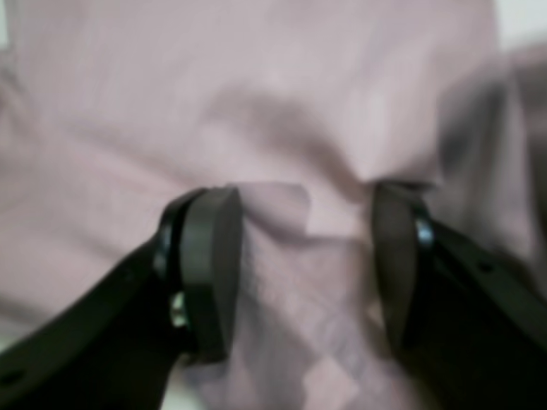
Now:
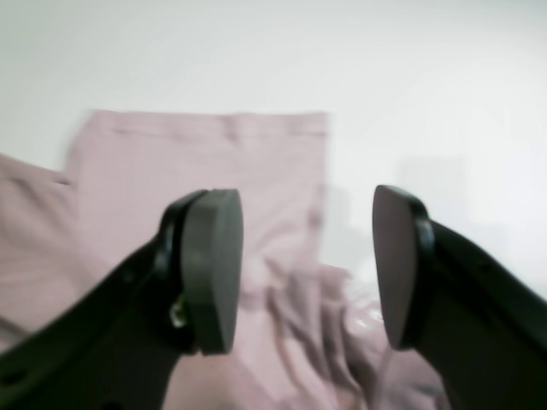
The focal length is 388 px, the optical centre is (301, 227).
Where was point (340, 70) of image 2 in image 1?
out of view
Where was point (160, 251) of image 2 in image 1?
on the gripper
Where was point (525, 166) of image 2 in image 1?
out of view
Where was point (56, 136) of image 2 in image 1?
out of view
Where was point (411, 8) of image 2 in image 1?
out of view
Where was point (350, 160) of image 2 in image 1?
out of view
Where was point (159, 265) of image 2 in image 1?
on the gripper
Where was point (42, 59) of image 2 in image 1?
out of view
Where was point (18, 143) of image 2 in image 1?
out of view
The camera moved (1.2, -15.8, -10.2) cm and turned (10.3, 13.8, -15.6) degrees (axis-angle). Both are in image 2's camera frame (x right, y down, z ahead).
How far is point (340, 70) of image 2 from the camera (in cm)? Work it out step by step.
Same point in image 1: out of view, so can't triangulate
Depth: about 25.2 cm
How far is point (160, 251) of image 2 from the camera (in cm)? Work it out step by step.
Same point in image 1: it moves with the camera, so can't triangulate
Depth: about 8.3 cm
